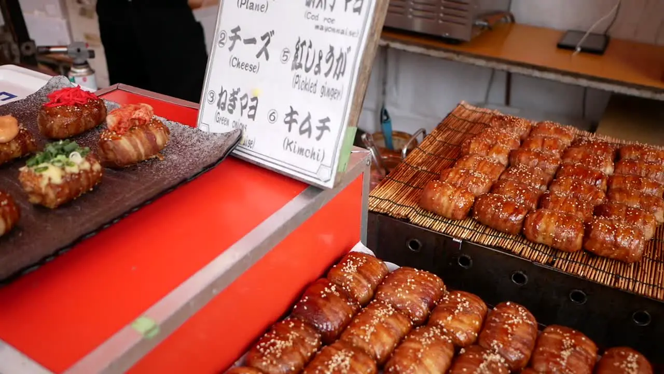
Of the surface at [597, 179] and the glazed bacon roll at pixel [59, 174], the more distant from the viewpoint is the surface at [597, 179].
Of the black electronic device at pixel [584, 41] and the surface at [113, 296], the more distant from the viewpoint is the black electronic device at pixel [584, 41].
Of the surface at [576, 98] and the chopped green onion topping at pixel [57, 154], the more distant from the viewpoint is the surface at [576, 98].
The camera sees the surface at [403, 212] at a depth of 107.8 cm.
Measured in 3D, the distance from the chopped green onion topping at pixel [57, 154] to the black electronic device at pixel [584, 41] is 122.0 cm.
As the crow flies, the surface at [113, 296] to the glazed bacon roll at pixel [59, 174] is 15.4 cm.
